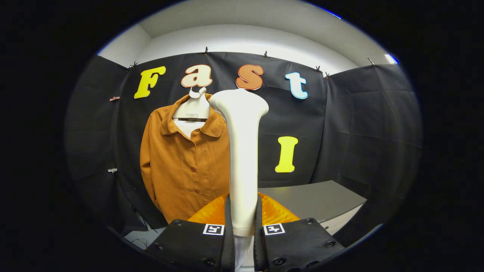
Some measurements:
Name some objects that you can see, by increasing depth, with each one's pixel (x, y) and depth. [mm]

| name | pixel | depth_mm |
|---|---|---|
| brown button-up shirt | [181, 174] | 381 |
| white clothes hanger | [191, 115] | 388 |
| yellow letter | [202, 78] | 726 |
| black curtain | [287, 115] | 843 |
| yellow letter | [287, 144] | 863 |

